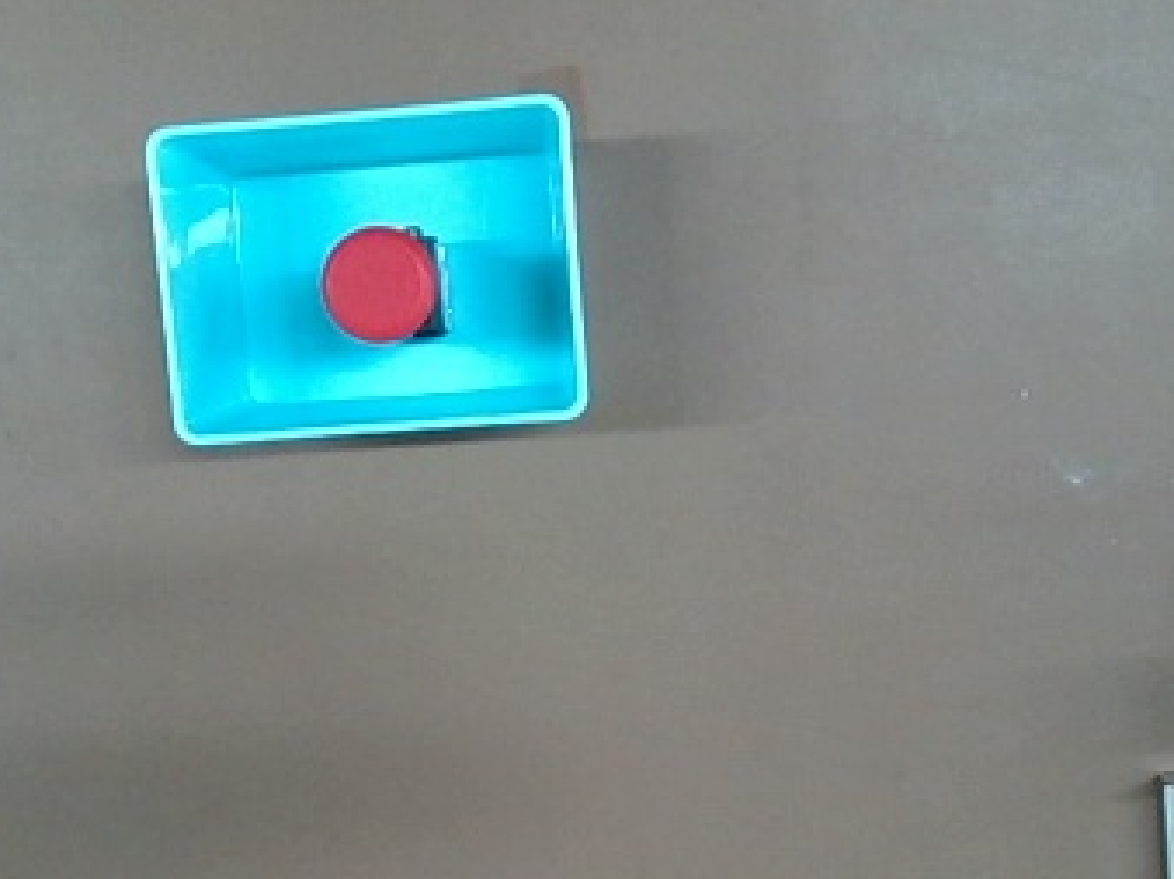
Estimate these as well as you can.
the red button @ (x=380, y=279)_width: 0.04 m
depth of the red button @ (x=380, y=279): 0.45 m
